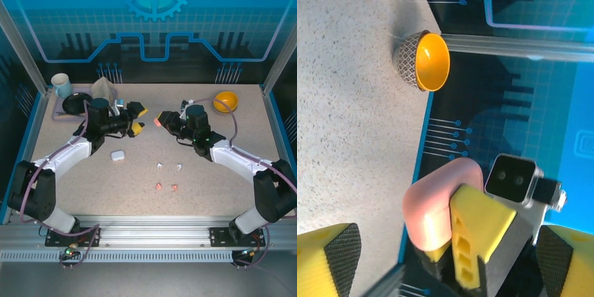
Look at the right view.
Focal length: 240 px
[request] In this photo, does the case @ [436, 207] lie less than 7 centimeters from the point the shot was taken from? (yes/no)
[reply] no
[request] Taking the spot at [323, 261] as the closer one, how much farther is the spot at [493, 39] (centimetres)?
[reply] 65.4 centimeters
[request] Estimate the distance from the camera to the spot at [533, 153]. Use centimetres.
[reply] 70.8 centimeters
[request] If I'm looking through this camera, how far away is the spot at [316, 133] (centimetres)?
[reply] 32.2 centimeters
[request] Nearer to camera: the spot at [516, 161], or the spot at [304, 153]?
[reply] the spot at [516, 161]
[request] What's the depth of the spot at [555, 285] in this frame (centimetres)?
[reply] 8.0 centimeters
